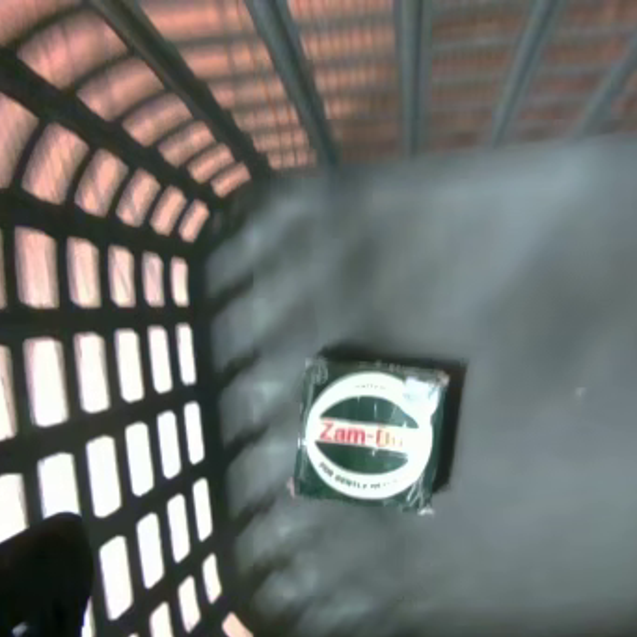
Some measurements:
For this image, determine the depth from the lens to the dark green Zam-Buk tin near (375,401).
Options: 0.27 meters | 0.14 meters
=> 0.27 meters
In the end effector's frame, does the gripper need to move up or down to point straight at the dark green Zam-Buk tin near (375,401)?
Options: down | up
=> down
